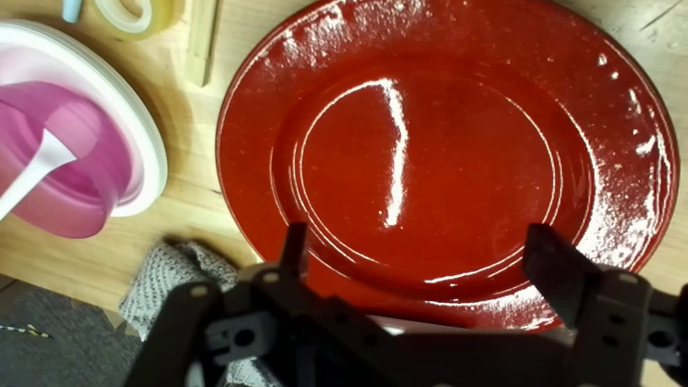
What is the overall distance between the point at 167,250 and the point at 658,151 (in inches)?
13.87

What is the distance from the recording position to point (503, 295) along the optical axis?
265 mm

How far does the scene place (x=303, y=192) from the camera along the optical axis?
10.88 inches

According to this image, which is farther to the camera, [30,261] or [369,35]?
[30,261]

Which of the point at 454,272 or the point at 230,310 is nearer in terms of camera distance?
the point at 230,310

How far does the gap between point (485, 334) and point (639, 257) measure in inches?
7.21

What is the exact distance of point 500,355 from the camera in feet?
0.284

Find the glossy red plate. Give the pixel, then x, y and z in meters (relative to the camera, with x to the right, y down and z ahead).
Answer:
[430, 162], at (0.051, -0.019, 0.236)

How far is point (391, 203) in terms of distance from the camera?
26.3cm

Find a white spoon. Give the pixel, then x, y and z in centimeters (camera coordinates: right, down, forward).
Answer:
(32,172), at (-22.2, -1.5, 28.1)

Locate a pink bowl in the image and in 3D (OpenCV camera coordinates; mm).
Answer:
(88, 156), at (-167, -24, 258)

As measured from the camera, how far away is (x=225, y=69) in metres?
0.241

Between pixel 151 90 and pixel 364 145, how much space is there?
0.494 ft

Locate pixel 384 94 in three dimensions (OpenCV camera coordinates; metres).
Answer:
(0.022, -0.055, 0.218)

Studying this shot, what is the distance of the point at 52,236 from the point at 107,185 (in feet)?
0.734

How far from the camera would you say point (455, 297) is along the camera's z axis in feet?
0.920

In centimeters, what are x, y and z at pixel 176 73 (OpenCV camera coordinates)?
(-10.8, -7.8, 25.4)

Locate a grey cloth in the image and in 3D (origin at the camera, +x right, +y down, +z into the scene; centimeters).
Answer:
(167,274), at (-15.5, 7.1, 34.6)

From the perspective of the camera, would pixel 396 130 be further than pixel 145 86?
No

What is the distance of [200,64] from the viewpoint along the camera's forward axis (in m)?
0.244

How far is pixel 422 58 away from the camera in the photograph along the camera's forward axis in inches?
7.94
